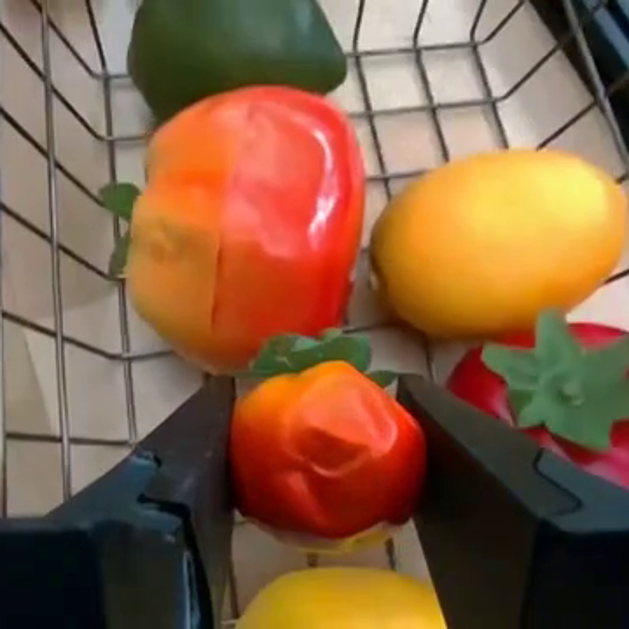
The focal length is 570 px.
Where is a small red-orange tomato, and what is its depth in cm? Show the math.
Pixel: (327, 444)
Opposite edges: (327, 362), (327, 540)
Size in the image = 540 - 362 = 178 px
True size ≈ 2.6 cm
Depth = focal length · true size / size in the image = 570 · 2.6 / 178 = 8.3 cm
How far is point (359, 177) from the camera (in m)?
0.143
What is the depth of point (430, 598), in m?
0.139
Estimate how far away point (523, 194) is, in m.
0.158
